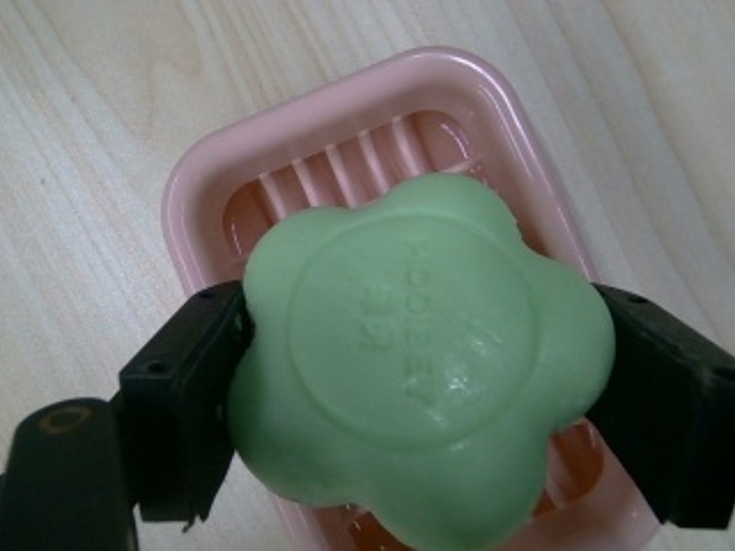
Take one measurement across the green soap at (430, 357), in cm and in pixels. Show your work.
Actual size ~ 5.7 cm
Endpoints: (244, 286), (578, 415)
Size in the image = sqrt((578 - 244)**2 + (415 - 286)**2) = 358 px
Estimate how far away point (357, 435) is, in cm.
7.0
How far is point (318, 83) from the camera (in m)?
0.144
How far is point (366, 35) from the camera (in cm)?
14.4
